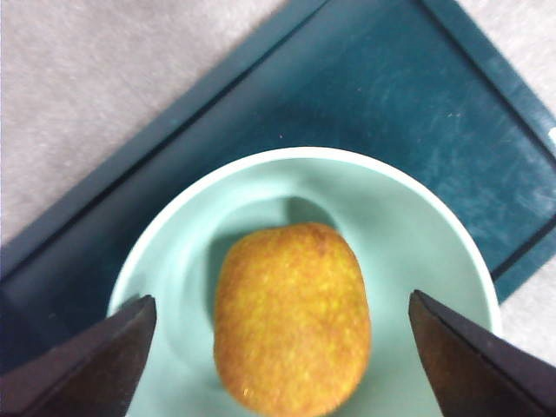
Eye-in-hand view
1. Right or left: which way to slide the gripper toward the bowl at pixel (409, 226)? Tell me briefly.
Right, I think.
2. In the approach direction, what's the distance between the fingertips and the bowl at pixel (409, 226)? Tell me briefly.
Roughly 31 millimetres.
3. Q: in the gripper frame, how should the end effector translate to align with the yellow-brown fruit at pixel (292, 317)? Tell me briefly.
You'd go 2 millimetres to the right and 8 millimetres down.
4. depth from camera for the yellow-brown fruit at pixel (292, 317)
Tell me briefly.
Looks like 130 millimetres.
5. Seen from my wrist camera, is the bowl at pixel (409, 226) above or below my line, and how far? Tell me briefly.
Offset is 13 millimetres up.
